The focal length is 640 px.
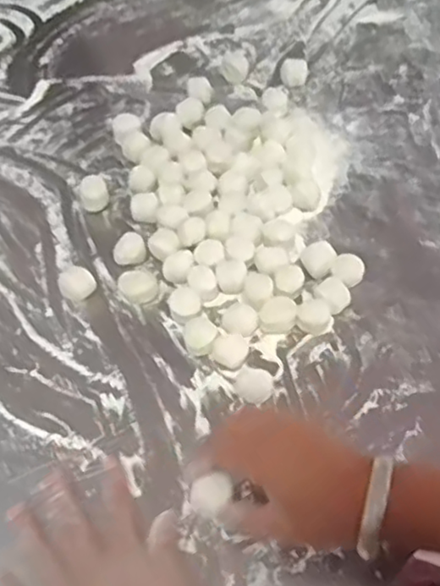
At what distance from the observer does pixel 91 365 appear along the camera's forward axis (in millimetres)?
493

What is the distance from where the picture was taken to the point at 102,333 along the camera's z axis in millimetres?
511

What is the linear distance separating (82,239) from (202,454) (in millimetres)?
260

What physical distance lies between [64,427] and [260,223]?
0.748ft

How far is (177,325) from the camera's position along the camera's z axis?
0.510 metres

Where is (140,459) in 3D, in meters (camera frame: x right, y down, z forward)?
(-0.055, 0.119, 0.441)

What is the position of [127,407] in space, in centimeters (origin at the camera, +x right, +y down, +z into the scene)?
(-6.7, 8.7, 46.9)

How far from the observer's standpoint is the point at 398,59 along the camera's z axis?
0.694 m

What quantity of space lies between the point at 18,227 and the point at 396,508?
1.324ft

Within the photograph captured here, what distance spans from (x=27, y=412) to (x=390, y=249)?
12.57 inches

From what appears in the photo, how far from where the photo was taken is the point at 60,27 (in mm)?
756

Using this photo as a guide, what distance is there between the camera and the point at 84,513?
1.305 feet

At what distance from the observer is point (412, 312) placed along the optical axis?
1.659 feet

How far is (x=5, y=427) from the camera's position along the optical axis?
46.4 cm

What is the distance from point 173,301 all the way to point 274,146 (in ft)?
0.614

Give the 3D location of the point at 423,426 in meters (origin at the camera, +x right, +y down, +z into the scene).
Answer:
(0.149, 0.099, 0.445)

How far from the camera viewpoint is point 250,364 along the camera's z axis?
48.3 cm
